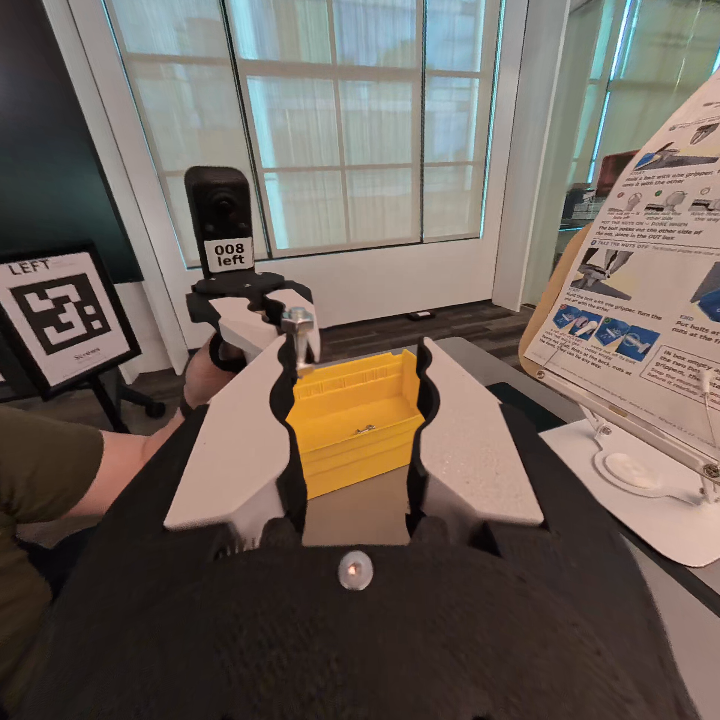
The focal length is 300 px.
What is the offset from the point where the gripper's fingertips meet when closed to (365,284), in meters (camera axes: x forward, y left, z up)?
(2.952, -0.053, 0.762)

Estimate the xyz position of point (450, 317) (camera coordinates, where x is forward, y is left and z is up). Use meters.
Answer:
(3.305, -0.991, 0.470)

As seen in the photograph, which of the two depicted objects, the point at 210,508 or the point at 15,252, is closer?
the point at 210,508

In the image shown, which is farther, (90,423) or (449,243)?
(449,243)

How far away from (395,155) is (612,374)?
3.079 metres

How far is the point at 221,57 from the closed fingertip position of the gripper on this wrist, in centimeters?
313.0

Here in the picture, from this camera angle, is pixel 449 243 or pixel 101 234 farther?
pixel 449 243

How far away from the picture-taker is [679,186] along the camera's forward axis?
13.19 inches

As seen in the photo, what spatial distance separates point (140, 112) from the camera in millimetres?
2161

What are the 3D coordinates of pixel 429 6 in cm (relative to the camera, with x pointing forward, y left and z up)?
(243.1, -56.0, 284.4)

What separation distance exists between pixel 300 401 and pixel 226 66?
9.470ft

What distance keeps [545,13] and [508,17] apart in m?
0.286

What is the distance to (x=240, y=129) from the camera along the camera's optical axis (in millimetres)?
2372

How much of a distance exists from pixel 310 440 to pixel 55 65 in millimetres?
1424

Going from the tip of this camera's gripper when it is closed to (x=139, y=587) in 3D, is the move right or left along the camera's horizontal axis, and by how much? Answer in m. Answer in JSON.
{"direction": "left", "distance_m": 0.036}

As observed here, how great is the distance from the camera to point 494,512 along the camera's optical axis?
6.2cm

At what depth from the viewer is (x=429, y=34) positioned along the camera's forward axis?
8.209 ft

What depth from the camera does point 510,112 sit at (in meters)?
2.863

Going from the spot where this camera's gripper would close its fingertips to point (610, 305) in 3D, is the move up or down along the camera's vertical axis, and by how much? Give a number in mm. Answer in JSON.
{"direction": "up", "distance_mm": 54}

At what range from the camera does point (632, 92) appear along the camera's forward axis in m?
3.202

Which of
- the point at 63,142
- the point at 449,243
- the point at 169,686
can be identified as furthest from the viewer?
the point at 449,243

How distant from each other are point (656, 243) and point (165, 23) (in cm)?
317.1

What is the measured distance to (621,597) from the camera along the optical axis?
1.97 inches

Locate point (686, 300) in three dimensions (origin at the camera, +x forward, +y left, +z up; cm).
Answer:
(31.5, -34.0, 6.2)

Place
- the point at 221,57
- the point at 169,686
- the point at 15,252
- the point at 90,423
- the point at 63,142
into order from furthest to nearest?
the point at 221,57, the point at 90,423, the point at 63,142, the point at 15,252, the point at 169,686

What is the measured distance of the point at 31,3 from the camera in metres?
0.882

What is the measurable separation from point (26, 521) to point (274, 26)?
321.3 cm
